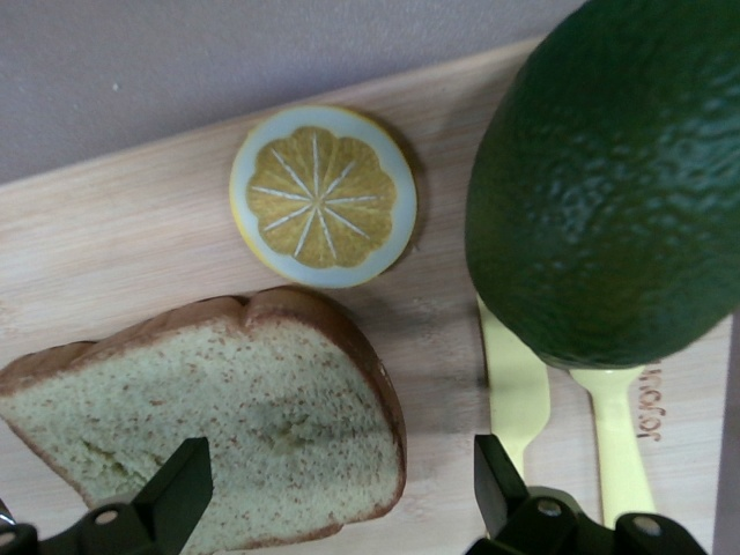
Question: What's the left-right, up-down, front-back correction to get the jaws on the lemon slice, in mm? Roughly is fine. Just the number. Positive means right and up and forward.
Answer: -5, 89, -14

